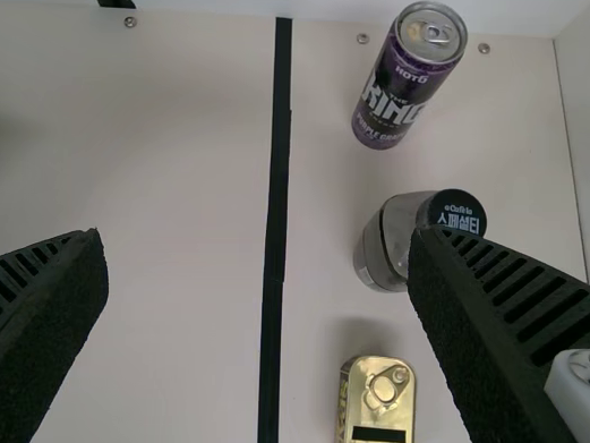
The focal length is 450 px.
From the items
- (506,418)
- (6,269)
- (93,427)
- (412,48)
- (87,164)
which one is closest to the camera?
(506,418)

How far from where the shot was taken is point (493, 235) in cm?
44.7

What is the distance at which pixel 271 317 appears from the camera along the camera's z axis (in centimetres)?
40.9

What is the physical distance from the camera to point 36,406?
0.08 m

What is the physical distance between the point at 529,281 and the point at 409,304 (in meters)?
0.35

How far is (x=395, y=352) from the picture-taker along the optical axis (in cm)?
41.1

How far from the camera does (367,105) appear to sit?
405 millimetres

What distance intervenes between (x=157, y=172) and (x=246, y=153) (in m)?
0.09

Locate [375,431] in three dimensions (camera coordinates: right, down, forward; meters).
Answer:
(0.063, 0.164, 0.351)

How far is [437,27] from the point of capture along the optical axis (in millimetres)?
322

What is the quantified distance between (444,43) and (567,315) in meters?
0.29

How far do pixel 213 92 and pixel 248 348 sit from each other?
0.852ft

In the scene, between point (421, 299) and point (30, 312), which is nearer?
point (30, 312)

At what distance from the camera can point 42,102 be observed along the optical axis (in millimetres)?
445

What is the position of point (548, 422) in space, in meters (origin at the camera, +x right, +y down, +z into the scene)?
(0.034, 0.027, 0.060)

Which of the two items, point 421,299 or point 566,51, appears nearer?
point 421,299

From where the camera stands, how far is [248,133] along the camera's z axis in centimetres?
45.3
